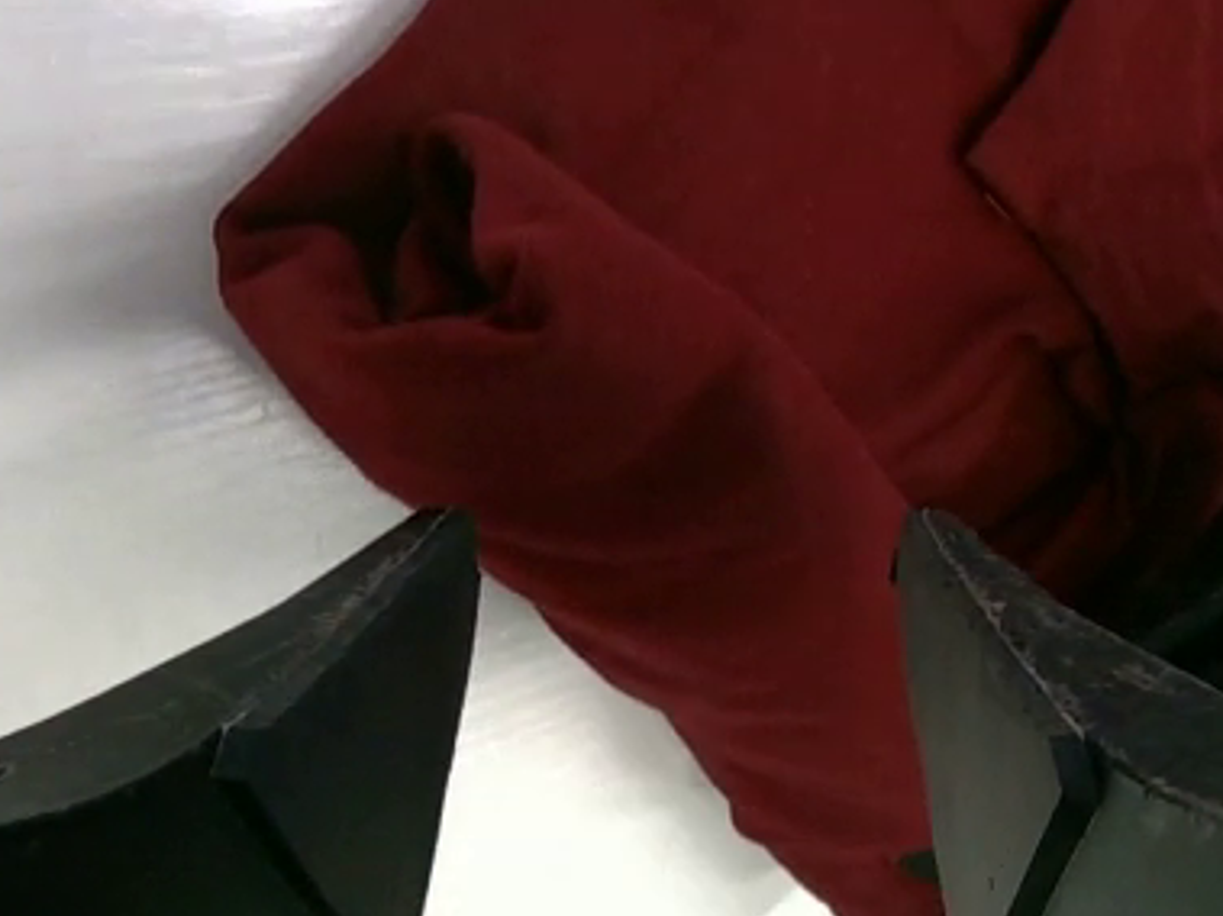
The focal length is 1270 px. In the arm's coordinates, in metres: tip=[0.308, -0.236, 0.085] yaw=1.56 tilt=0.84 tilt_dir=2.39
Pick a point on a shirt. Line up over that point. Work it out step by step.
Shirt: pixel (982, 85)
Going straight down, the gripper lands at: (537, 446)
Offset right in the image ≈ 0.113 m
Offset up in the image ≈ 0.042 m
Image right, in the arm's axes = (cos(yaw), sin(yaw)) = (cos(1.56), sin(1.56)) = (0.011, 1.000)
Image up, in the arm's axes = (-sin(yaw), cos(yaw)) = (-1.000, 0.011)
Move = offset right × image right + offset up × image up = 0.113 × (0.011, 1.000) + 0.042 × (-1.000, 0.011) = (-0.041, 0.113) m
Goal = tip + move = (0.308, -0.236) + (-0.041, 0.113) = (0.267, -0.123) m
Length of the move = √((-0.041)² + 0.113²) = 0.120 m
Already lined up (within 0.02 m)? 0.120 ≥ 0.02, so no
